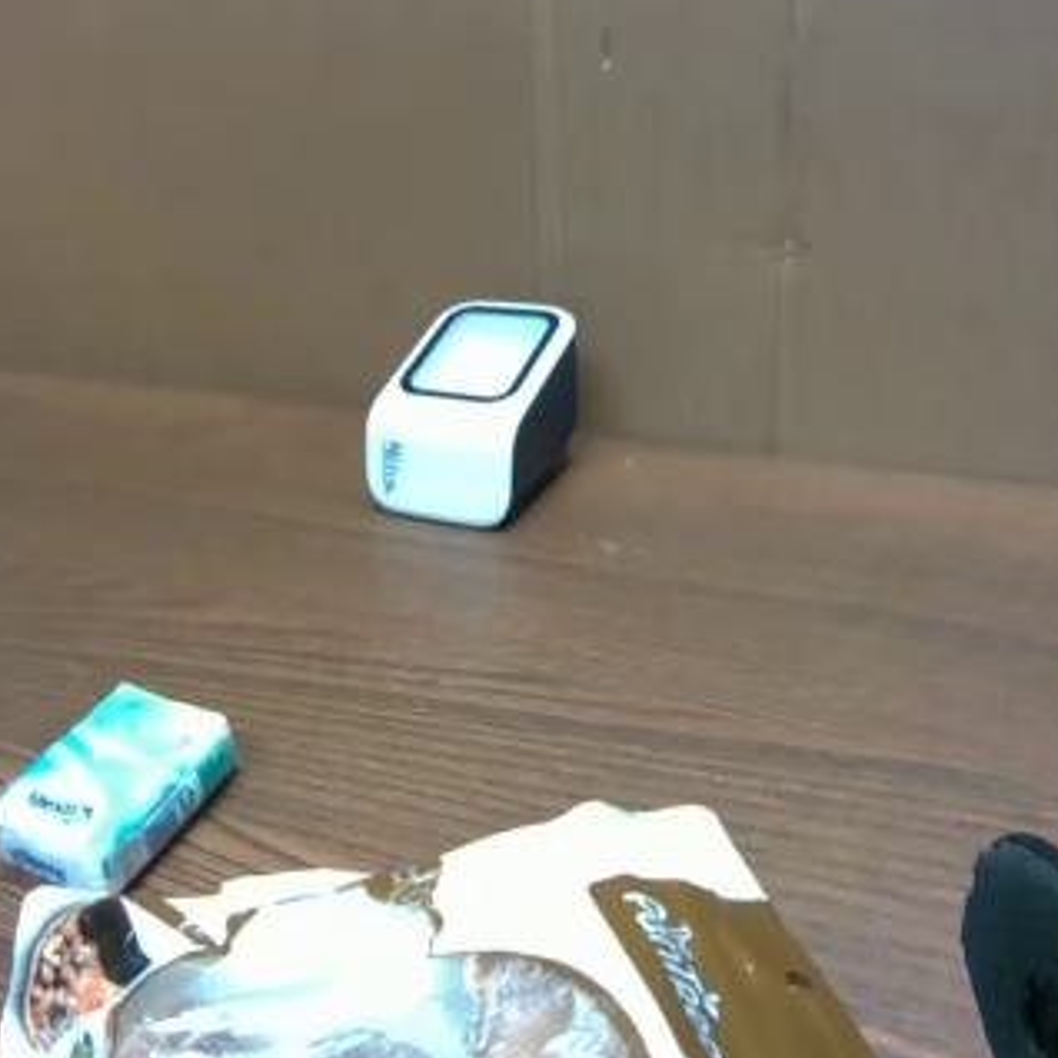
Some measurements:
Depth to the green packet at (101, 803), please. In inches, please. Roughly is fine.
roughly 14 inches
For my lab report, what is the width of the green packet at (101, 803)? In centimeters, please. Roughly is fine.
roughly 8 centimeters
